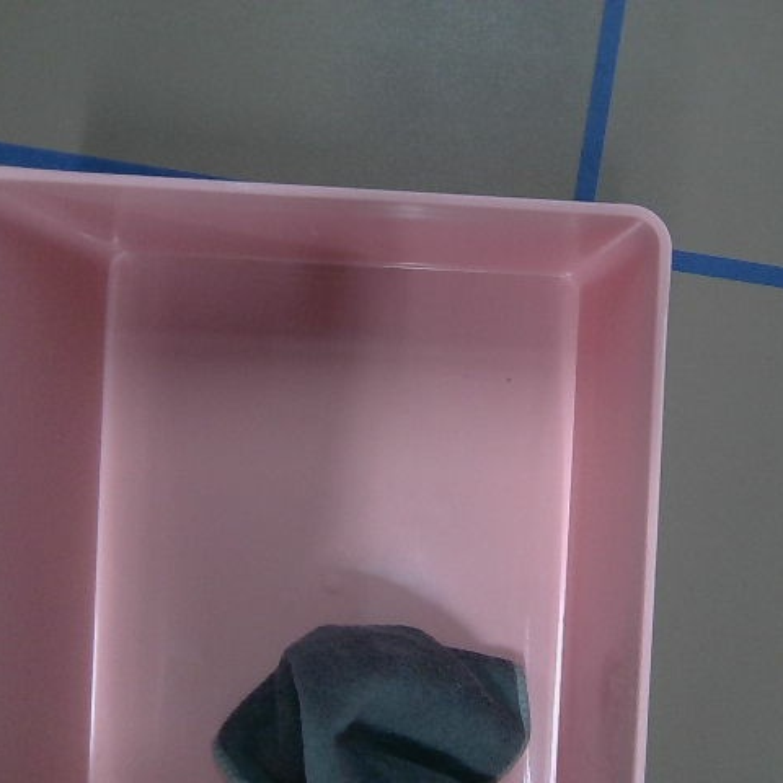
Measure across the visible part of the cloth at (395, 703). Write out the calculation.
True size ≈ 13.4 cm
Edges: (240, 703), (527, 703)
Size in the image = 527 - 240 = 287 px
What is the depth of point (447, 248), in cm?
32.8
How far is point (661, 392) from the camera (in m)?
0.272
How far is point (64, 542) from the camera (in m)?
0.327
